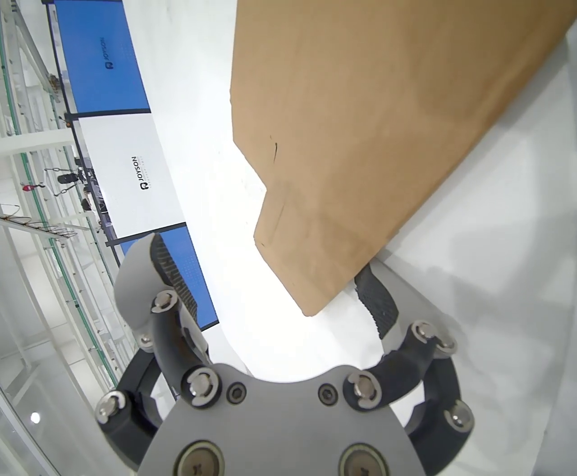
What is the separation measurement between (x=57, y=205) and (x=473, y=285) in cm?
756.5

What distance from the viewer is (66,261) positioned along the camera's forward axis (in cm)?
518.2

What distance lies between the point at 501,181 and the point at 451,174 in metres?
0.015

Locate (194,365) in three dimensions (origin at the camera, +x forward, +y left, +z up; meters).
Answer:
(0.067, 0.027, -0.038)

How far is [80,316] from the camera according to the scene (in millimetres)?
5286

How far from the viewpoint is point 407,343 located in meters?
0.075

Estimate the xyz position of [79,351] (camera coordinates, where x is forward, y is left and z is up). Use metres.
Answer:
(5.186, 5.198, -2.776)

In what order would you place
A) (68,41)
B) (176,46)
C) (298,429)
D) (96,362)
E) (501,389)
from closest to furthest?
(298,429) < (501,389) < (176,46) < (68,41) < (96,362)

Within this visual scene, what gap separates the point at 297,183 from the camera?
0.455 ft

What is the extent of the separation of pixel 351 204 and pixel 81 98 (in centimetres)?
328.7

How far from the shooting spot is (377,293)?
10.0cm

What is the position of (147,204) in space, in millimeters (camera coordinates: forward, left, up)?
(2387, 1497, 441)

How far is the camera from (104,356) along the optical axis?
5.515m

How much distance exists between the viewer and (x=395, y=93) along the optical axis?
75 millimetres

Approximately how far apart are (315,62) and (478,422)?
190 mm

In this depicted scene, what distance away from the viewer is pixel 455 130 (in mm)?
65

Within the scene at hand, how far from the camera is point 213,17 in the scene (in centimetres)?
16.4

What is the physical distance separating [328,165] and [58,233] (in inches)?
296.85

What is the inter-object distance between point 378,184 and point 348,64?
0.052m

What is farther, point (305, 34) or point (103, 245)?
point (103, 245)

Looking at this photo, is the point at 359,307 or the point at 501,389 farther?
the point at 359,307

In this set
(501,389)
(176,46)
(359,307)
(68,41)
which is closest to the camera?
(501,389)

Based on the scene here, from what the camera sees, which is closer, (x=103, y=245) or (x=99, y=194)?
(x=99, y=194)
